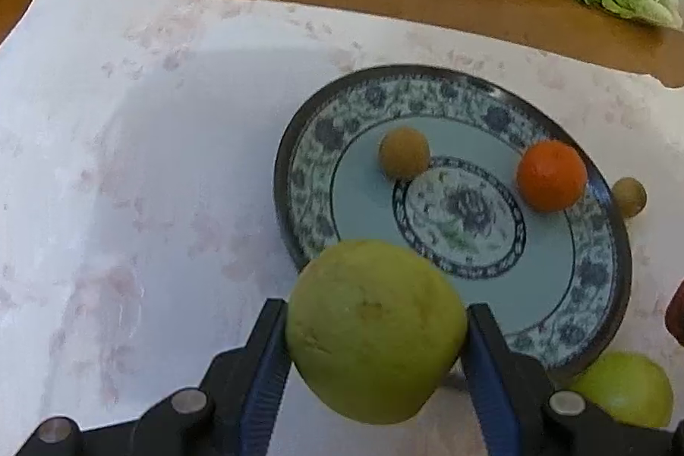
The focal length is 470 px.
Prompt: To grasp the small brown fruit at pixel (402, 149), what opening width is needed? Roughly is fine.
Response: 23 millimeters

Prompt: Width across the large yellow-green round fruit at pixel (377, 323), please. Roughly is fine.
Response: 40 millimeters

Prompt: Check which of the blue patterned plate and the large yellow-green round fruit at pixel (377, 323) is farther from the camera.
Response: the blue patterned plate

